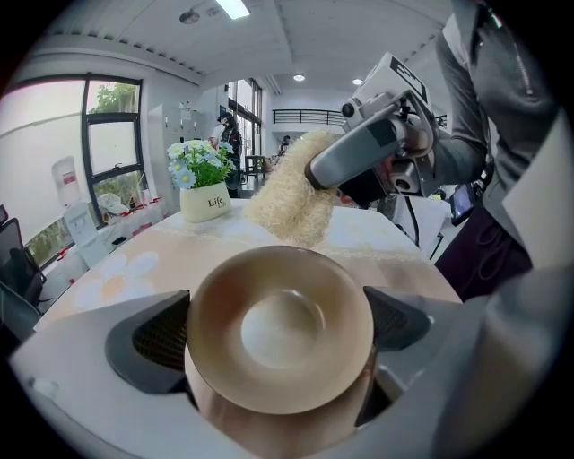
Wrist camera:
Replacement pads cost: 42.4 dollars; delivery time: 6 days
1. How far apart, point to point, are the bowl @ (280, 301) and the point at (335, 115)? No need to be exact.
approx. 202 inches
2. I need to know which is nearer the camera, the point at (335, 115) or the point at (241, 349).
the point at (241, 349)
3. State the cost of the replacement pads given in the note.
42.4 dollars
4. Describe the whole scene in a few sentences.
A gripper in the foreground holds a beige bowl over a table with a floral cloth, while a second gripper holds a tan, rough-textured sponge-like object nearby. A white pot of blue and white flowers stands on the table, and a person in a grey top is at the right. Behind them is a bright room with large windows, white walls and ceiling lights.
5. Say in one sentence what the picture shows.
A fisheye view shows one gripper holding a bowl and another holding a fuzzy tan object at a table with a potted flower arrangement.
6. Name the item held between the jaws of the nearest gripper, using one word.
Bowl
